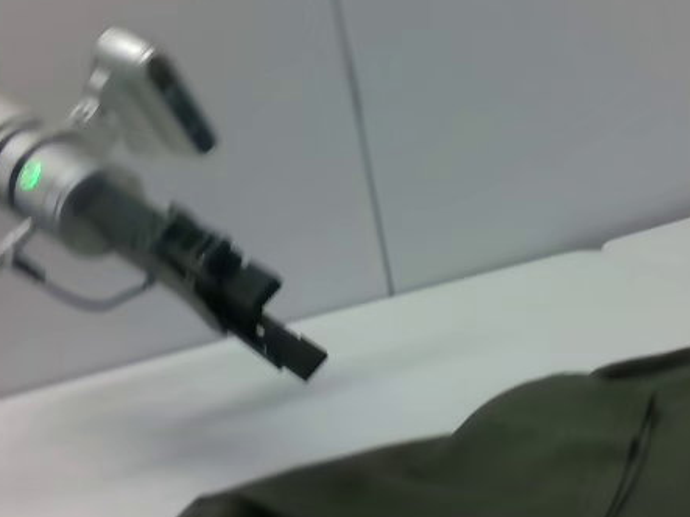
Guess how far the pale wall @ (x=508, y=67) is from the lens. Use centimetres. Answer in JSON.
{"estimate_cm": 89.0}
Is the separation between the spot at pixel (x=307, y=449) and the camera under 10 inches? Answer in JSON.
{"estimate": false}
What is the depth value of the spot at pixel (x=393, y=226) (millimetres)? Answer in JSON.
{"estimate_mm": 890}
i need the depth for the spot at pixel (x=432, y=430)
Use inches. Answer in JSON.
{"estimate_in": 23.4}
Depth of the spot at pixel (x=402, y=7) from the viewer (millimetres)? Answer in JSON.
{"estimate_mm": 848}
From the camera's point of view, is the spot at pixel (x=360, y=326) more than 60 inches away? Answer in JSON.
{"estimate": false}
